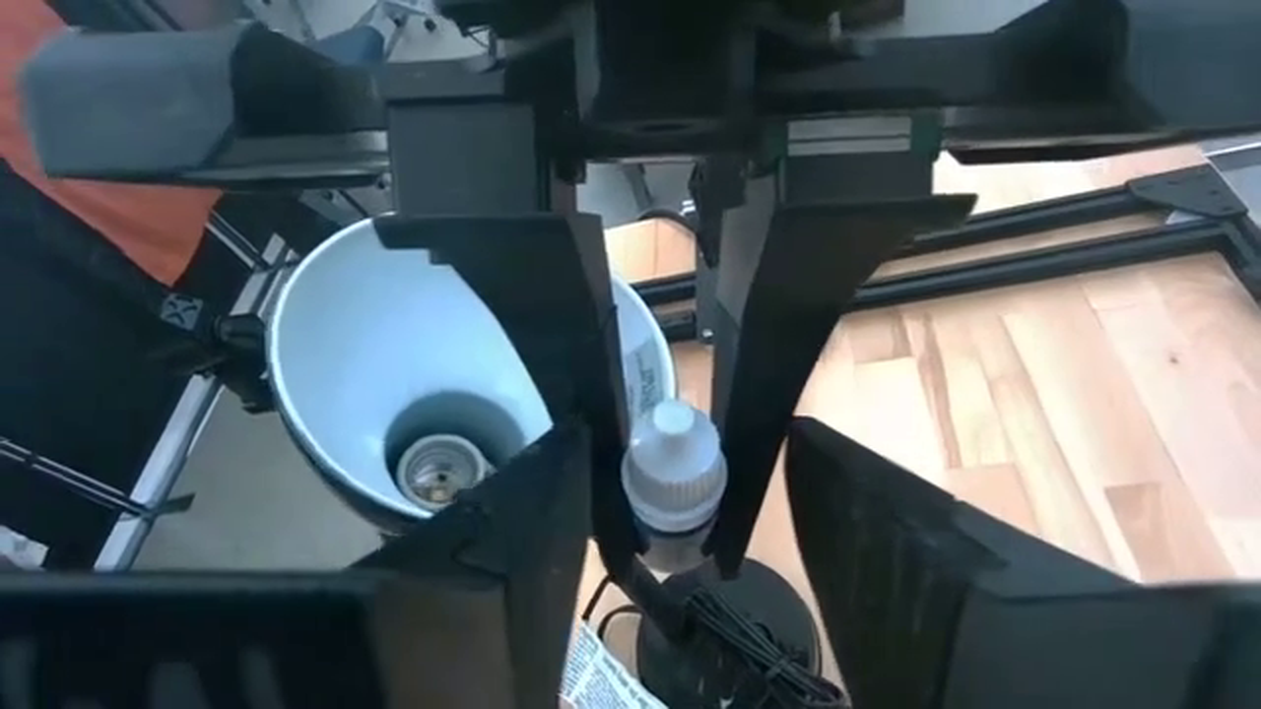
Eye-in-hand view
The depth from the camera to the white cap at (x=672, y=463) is 10.3 cm.
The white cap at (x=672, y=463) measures 1.8 cm across.
